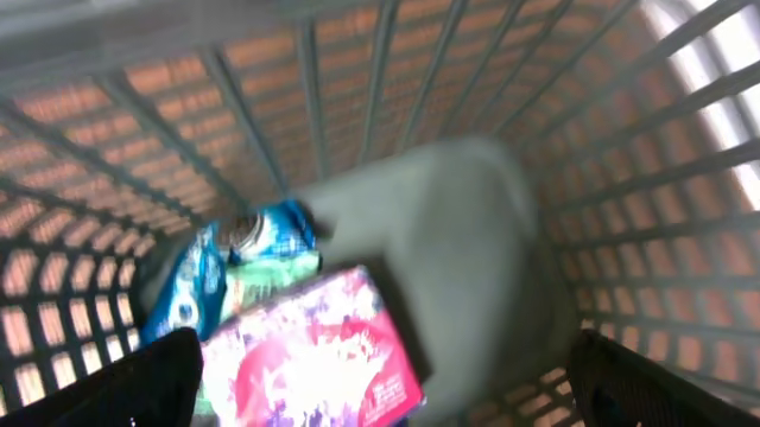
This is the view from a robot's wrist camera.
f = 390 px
1. with the pink packet at pixel x=316, y=363 stationary, does the gripper need to move left to line up with it? Return a boolean.
true
2. Would the blue packet at pixel x=203, y=282 be close enough for the gripper if its fingertips can move just 100mm? Return a boolean.
false
3. Answer down or up: on screen, which way is the blue packet at pixel x=203, y=282 from the pink packet at pixel x=316, y=363?
up
